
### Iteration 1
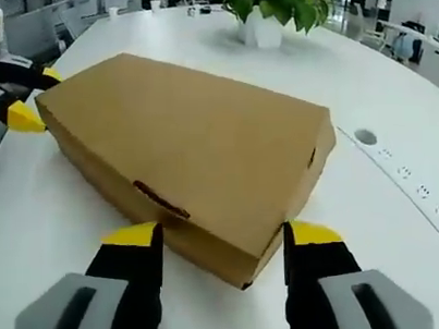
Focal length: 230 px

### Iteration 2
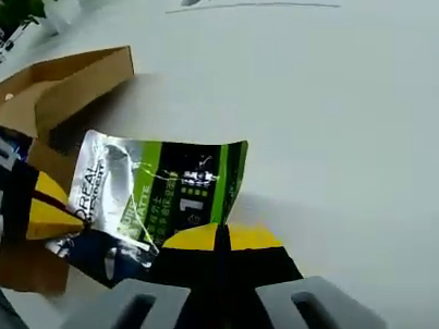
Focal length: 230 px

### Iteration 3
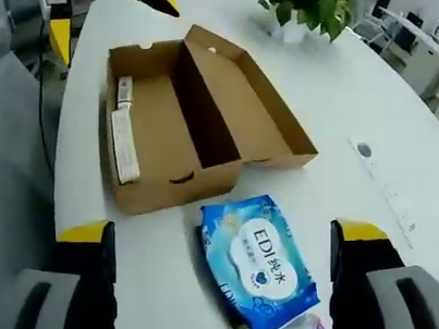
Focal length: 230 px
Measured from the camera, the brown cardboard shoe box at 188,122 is 15.9 in away.
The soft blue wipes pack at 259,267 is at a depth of 9.9 in.
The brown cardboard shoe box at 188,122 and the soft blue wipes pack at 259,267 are 10.6 in apart.
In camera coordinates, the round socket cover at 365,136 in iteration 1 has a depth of 11.9 in.
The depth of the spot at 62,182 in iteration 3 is 12.0 in.
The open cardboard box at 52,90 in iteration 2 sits 5.9 in from the camera.
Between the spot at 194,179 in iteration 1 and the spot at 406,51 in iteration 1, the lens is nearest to the spot at 194,179 in iteration 1.
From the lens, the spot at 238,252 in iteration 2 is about 3.3 in away.
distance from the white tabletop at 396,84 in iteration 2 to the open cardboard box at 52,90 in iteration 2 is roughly 13.1 in
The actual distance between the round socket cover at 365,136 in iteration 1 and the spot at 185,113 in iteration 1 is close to 11.2 in.
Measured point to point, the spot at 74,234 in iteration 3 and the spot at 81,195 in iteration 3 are 10.2 in apart.
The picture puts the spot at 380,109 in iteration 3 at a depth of 21.1 in.
